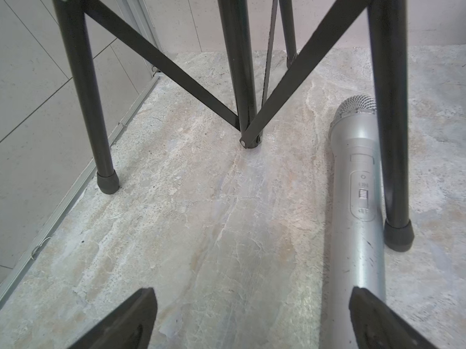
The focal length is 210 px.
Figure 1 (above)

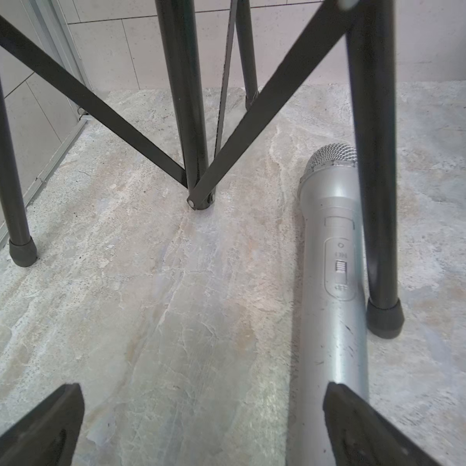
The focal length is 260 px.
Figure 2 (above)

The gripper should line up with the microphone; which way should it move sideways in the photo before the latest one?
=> Right
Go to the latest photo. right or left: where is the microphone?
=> Right
